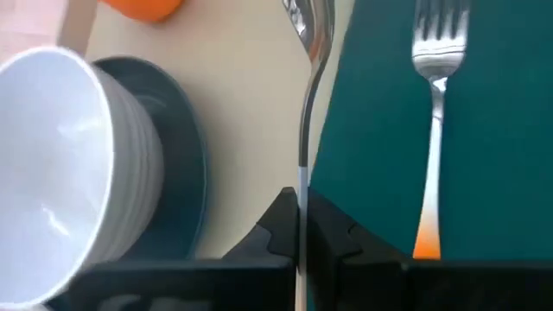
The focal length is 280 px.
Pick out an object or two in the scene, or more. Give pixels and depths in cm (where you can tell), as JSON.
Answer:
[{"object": "fork", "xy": [435, 103], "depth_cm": 14.4}, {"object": "dark plate", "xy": [187, 173], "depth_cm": 19.7}, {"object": "green napkin", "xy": [379, 130], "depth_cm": 15.3}, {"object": "spoon", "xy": [304, 130]}]

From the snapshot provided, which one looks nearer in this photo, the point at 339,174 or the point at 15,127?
the point at 339,174

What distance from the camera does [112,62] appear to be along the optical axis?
22.4 cm

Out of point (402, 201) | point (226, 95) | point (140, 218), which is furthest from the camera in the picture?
point (226, 95)

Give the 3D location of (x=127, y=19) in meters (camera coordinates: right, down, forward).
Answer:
(-0.137, -0.126, 0.257)

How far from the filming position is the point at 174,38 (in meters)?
0.235

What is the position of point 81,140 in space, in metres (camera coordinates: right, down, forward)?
(-0.150, -0.011, 0.215)

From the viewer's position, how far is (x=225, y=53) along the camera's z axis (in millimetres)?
215

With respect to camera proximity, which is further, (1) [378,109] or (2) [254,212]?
(2) [254,212]

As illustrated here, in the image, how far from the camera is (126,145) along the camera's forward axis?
155 millimetres

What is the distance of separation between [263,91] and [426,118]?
0.347ft

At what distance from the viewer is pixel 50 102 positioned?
195 mm

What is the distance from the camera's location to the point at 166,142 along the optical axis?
0.682ft

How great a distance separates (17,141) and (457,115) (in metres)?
0.286

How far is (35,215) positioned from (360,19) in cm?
26.5

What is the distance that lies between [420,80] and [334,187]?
7.2 cm

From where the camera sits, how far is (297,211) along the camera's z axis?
83 millimetres

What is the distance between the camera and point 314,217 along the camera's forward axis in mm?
81
